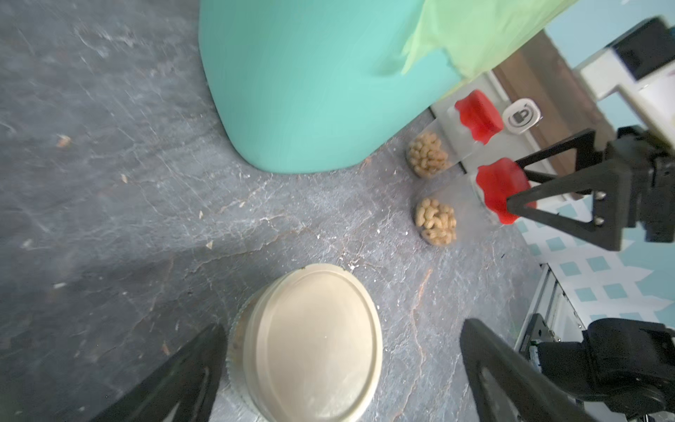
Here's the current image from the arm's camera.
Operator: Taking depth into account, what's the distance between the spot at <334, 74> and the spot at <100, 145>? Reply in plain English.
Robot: The actual distance between the spot at <334, 74> and the spot at <100, 145> is close to 172 millimeters.
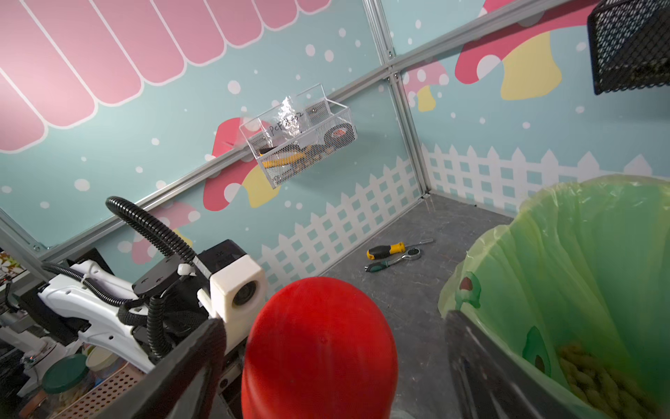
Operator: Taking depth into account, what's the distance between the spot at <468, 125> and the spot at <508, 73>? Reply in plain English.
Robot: The actual distance between the spot at <468, 125> and the spot at <508, 73> is close to 150 millimeters.
